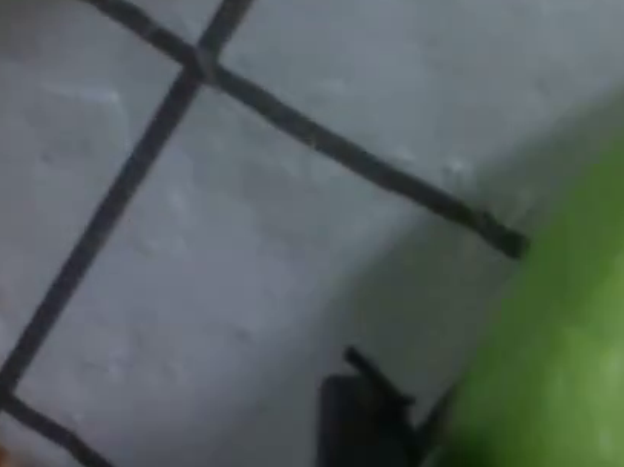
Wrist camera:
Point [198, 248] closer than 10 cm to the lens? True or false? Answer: false
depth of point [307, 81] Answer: 13.4 cm
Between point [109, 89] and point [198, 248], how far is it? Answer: 1.9 cm
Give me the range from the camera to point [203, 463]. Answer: 15.0 cm
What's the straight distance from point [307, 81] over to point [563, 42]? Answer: 2.4 cm
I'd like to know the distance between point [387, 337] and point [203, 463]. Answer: 2.6 cm
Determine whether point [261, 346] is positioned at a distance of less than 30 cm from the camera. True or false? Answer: true
